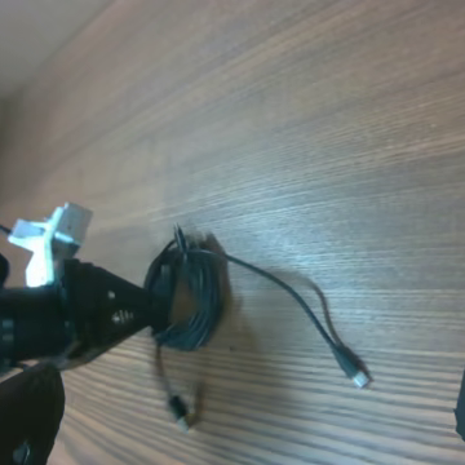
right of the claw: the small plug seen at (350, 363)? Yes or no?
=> Yes
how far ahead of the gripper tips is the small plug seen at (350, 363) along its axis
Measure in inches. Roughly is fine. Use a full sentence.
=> Projected onto the approach axis, the distance from the fingertips to the small plug seen at (350, 363) comes to 5 inches.
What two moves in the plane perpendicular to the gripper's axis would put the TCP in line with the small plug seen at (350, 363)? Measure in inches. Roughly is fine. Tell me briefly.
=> You'd move 2 inches to the right and 5 inches down.
